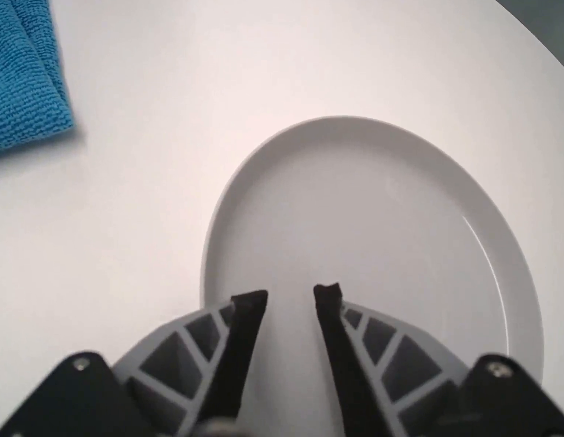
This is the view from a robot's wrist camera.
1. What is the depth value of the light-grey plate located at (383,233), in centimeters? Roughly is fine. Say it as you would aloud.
Nineteen centimetres
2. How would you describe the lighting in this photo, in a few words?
Bright, soft and fairly even
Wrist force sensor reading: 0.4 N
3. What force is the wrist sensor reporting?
The wrist sensor is reporting a force of 0.4 N.
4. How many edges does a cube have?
A cube has 12 edges.
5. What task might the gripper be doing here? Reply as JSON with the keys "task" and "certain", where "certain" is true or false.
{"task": "reaching toward a plate, perhaps to pick it up or wipe it", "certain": false}
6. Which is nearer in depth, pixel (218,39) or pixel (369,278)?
Pixel (369,278)
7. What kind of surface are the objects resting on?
They are resting on a plain white tabletop with a curved edge.
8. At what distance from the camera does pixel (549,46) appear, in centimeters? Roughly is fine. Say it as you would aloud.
Sixty-two centimetres
